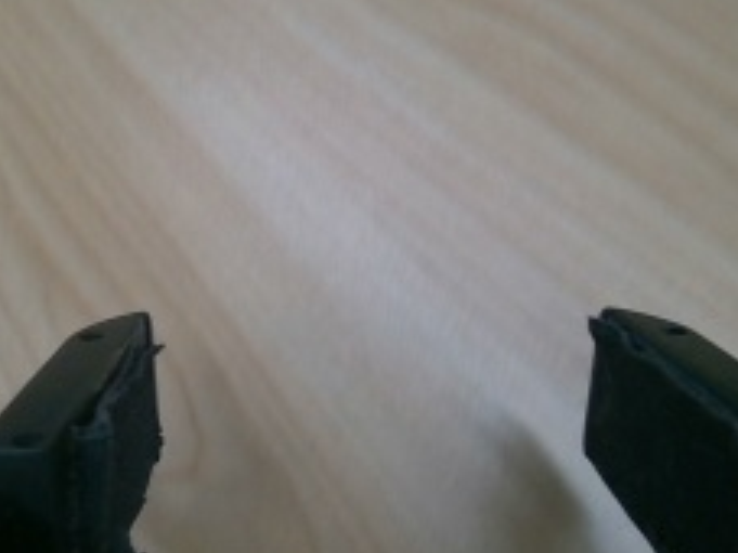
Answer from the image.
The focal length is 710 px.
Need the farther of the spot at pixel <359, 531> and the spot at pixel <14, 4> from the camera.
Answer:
The spot at pixel <14, 4>.
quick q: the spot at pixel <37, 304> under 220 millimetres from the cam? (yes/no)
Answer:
Yes.
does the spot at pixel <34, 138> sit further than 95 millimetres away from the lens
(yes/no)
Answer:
Yes.
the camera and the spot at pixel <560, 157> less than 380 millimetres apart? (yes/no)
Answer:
Yes.
